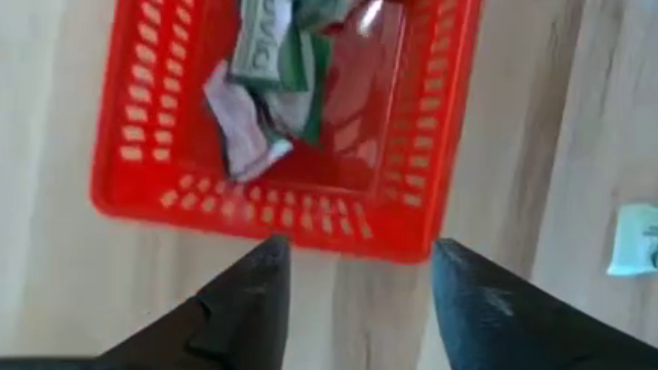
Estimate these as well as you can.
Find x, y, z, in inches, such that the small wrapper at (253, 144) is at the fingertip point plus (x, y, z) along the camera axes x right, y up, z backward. -1.5, 1.3, -3.5
